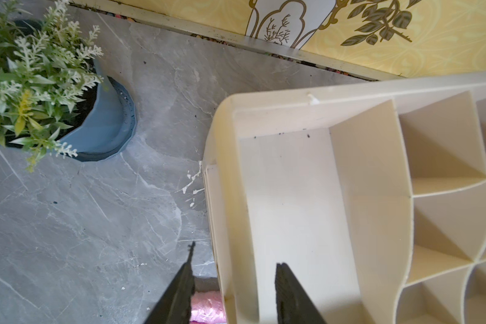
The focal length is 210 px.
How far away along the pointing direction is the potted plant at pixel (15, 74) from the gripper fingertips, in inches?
That'd be 4.4 in.
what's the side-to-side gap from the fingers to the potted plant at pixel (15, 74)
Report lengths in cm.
Best guess: 17.2 cm to the left.
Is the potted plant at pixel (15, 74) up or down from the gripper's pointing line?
You'd move up.
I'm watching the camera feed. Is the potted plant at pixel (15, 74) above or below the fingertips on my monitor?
The potted plant at pixel (15, 74) appears above the fingertips in the photo.
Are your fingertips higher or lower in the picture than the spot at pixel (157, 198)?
In the picture, the fingertips appear lower than the spot at pixel (157, 198).
